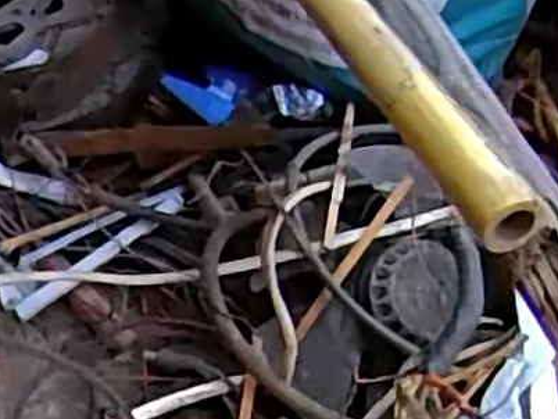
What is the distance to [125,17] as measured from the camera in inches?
25.28

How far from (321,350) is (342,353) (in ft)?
0.05

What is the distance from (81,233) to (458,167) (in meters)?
0.32

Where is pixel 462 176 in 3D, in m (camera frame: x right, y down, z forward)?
(0.057, -0.010, 0.292)

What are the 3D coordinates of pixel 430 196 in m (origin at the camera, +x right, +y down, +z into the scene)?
(0.093, -0.008, 0.578)

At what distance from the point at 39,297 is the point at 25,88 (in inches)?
4.81

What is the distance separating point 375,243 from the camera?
1.770 feet

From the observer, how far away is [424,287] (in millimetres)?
523

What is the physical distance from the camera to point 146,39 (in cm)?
65.6

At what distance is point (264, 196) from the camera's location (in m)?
0.61

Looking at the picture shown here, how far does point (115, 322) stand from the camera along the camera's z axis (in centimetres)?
53.8

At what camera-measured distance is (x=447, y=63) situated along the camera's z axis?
381mm

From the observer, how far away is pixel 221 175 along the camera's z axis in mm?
599

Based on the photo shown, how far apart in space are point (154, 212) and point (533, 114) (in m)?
0.28

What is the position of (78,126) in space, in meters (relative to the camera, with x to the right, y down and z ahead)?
(-0.126, -0.052, 0.574)

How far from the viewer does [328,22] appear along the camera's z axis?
36.4cm

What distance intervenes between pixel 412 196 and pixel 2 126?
248 mm
